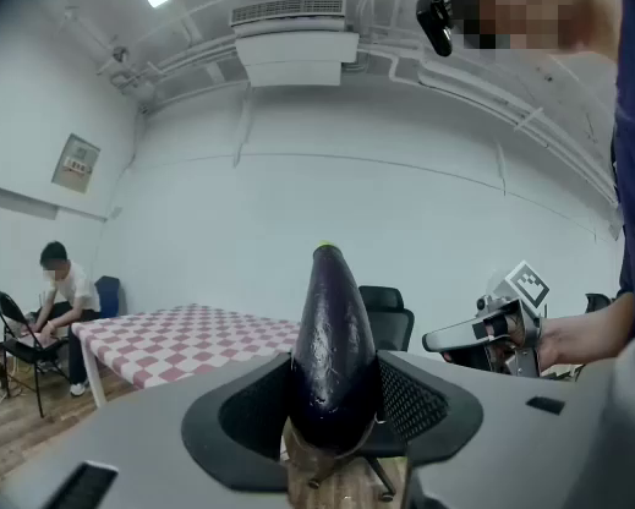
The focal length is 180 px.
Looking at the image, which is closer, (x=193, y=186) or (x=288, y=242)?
(x=288, y=242)

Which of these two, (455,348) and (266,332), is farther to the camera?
(266,332)

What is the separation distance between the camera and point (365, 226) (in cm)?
136.8

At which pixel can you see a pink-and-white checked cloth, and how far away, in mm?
[186, 326], 928 mm

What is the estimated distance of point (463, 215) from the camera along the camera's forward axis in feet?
4.195

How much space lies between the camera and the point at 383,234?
134.6 centimetres

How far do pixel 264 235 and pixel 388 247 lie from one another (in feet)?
3.181

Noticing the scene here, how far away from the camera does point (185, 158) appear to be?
1650 millimetres

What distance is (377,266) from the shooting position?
4.355 feet

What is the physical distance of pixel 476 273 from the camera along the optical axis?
47.96 inches

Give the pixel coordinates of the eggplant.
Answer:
(335, 335)

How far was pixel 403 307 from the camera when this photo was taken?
3.749 feet

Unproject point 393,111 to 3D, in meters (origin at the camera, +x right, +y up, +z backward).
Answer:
(0.702, 1.389, -1.438)

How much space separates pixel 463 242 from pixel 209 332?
1912 millimetres

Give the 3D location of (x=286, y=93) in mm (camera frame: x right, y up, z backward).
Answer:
(-352, 1690, -1590)

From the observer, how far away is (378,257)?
4.373ft

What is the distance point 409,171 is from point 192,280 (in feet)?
6.906

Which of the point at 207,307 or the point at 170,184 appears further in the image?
the point at 170,184

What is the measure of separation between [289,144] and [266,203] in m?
0.583
